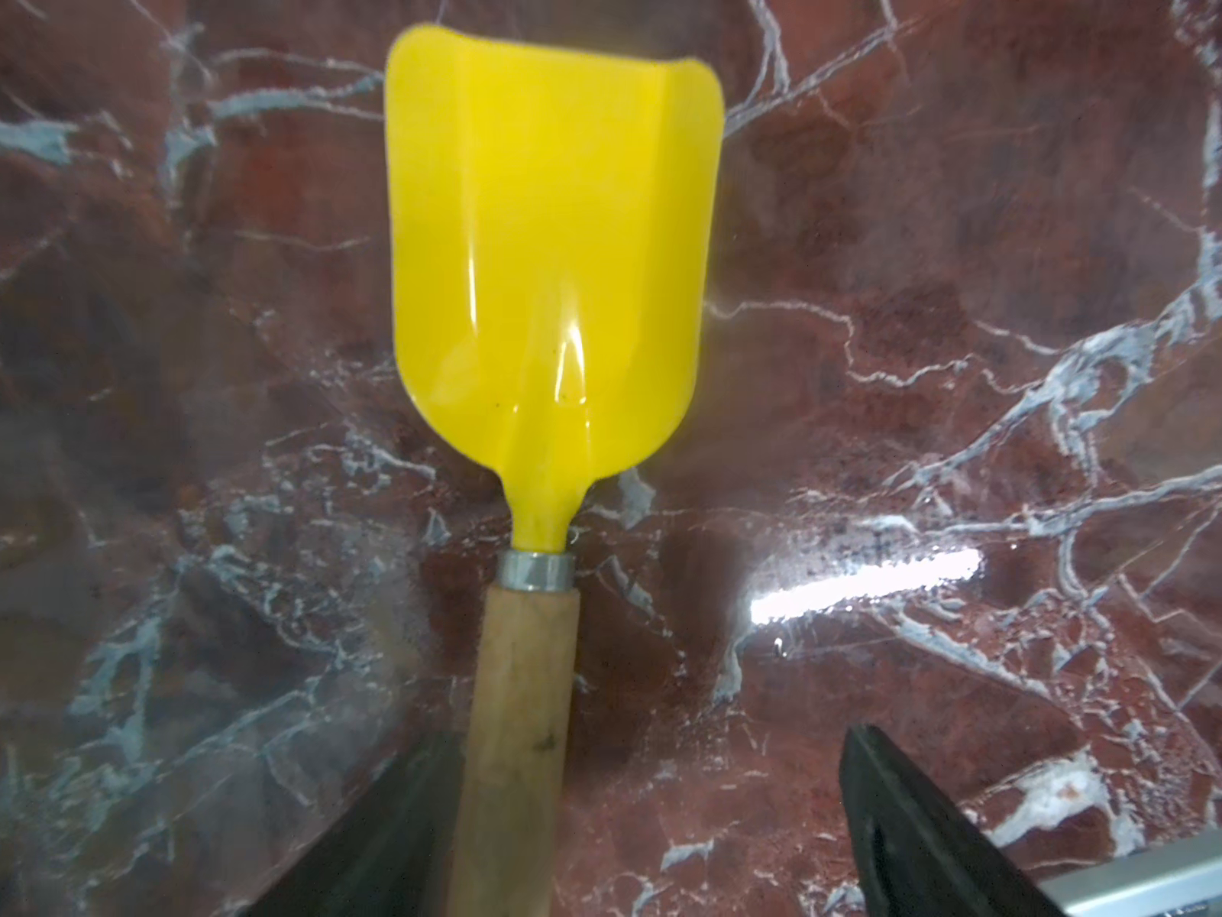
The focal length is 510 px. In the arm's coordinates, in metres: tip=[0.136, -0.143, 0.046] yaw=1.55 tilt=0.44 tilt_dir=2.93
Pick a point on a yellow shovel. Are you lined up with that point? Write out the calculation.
Yellow shovel: pixel (549, 262)
Where the gripper would land: (634, 655)
Offset right in the picture ≈ -0.020 m
Offset up in the picture ≈ 0.090 m
Picture right, in the arm's axes = (cos(yaw), sin(yaw)) = (cos(1.55), sin(1.55)) = (0.021, 1.000)
Picture up, in the arm's axes = (-sin(yaw), cos(yaw)) = (-1.000, 0.021)
Move = offset right × picture right + offset up × picture up = -0.020 × (0.021, 1.000) + 0.090 × (-1.000, 0.021) = (-0.090, -0.018) m
Target = tip + move = (0.136, -0.143) + (-0.090, -0.018) = (0.046, -0.161) m
Length of the move = √((-0.090)² + (-0.018)²) = 0.092 m
Lined up (within 0.02 m)? 0.092 ≥ 0.02, so no
